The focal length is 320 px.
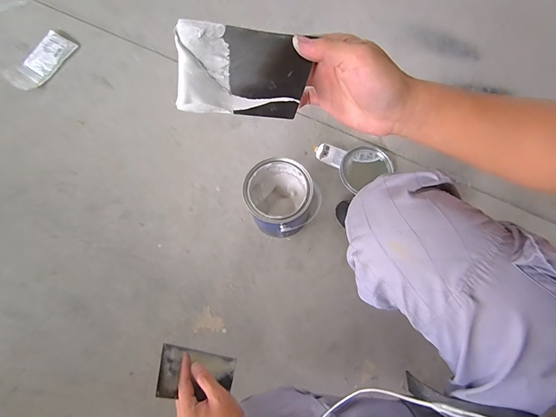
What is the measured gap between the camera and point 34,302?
0.770 metres

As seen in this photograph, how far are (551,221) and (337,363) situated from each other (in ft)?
2.117

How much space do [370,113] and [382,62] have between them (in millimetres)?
46

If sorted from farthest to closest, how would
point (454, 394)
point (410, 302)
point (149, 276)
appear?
point (149, 276) > point (454, 394) > point (410, 302)

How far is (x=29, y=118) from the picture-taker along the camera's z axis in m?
0.906

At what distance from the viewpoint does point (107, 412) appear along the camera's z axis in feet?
2.290

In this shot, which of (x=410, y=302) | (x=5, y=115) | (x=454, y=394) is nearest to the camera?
(x=410, y=302)

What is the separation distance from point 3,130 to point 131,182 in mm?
414

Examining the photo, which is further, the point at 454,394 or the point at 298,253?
the point at 298,253

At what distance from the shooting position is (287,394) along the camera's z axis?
514mm

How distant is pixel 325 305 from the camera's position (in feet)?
2.439

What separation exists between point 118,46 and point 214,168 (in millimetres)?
522

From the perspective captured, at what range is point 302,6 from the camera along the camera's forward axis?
0.975m

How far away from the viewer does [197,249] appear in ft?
2.608

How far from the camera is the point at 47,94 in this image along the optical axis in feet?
3.073

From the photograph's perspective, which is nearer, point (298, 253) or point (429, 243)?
point (429, 243)

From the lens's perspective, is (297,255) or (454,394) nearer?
(454,394)

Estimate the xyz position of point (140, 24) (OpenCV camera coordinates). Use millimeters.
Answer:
(-431, -579, 1003)

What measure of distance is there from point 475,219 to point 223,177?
2.087ft

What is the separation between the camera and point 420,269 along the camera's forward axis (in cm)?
31.1

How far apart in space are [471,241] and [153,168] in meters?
0.773

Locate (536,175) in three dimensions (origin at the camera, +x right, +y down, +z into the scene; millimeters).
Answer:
(263, -34, 325)

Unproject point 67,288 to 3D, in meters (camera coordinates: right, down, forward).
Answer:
(-0.515, 0.196, 0.781)
